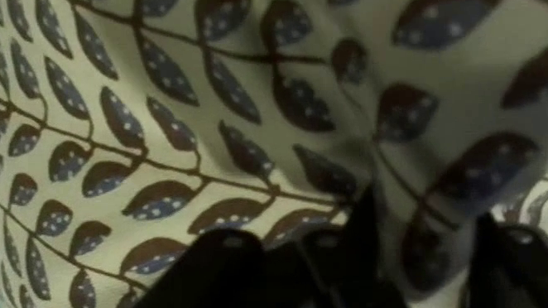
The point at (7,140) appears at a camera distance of 210 millimeters.
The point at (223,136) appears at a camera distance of 153 millimeters.
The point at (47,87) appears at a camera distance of 184 millimeters.
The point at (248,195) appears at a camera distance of 161 millimeters.
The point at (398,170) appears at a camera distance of 114 millimeters.
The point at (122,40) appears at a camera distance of 152 millimeters.
